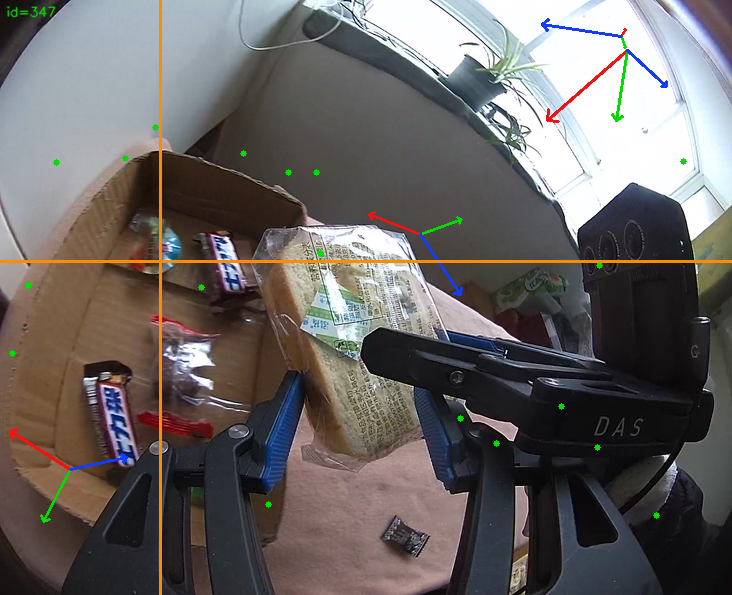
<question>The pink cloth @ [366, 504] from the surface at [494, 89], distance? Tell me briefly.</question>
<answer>Estimated: 845mm.</answer>
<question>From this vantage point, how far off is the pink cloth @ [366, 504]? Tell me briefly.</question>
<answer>Around 206mm.</answer>
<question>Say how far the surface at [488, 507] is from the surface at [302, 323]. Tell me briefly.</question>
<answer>92mm or so.</answer>
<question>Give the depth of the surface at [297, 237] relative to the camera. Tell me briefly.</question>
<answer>126mm or so.</answer>
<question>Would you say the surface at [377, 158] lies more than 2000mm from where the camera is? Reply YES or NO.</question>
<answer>NO</answer>
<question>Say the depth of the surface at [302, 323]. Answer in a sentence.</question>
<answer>The camera is 111mm from the surface at [302, 323].</answer>
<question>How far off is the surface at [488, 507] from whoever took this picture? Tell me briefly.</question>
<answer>45mm.</answer>
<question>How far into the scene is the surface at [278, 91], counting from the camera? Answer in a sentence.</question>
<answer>Its depth is about 505mm.</answer>
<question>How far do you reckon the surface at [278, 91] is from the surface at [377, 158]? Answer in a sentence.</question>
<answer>I'd say 306mm.</answer>
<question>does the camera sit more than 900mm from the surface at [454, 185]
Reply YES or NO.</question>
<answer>NO</answer>
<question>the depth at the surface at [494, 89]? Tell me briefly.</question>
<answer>About 494mm from the camera.</answer>
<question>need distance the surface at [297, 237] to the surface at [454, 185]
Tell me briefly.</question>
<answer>roughly 705mm</answer>
